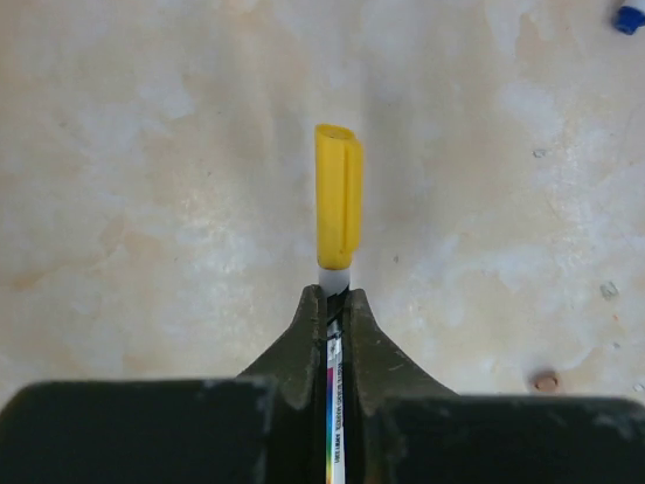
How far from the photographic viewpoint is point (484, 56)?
0.152 meters

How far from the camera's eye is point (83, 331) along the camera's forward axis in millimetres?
201

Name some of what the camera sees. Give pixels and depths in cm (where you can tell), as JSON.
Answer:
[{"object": "worktop", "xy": [132, 138], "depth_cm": 17.3}, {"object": "thin pen barrel", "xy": [332, 429]}]

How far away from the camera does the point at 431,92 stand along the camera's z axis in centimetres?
15.7

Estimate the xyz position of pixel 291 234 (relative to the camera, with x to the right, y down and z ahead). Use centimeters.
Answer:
(-1.2, -0.3, 17.8)

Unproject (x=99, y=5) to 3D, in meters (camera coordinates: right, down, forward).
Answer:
(-0.077, -0.082, 0.159)

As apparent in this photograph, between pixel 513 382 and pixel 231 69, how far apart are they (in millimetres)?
166

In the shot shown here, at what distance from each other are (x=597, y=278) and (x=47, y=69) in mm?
220

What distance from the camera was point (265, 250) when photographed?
0.594 feet

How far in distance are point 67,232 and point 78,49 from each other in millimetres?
70

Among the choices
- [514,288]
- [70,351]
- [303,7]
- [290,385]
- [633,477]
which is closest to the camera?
[633,477]

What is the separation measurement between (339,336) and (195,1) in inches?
4.87

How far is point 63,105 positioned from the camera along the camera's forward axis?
17.2cm

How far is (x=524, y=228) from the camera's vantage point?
0.168 m

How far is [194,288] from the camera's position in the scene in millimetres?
189

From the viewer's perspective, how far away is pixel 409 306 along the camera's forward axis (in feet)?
0.597

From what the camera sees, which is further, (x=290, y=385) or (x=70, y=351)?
(x=70, y=351)
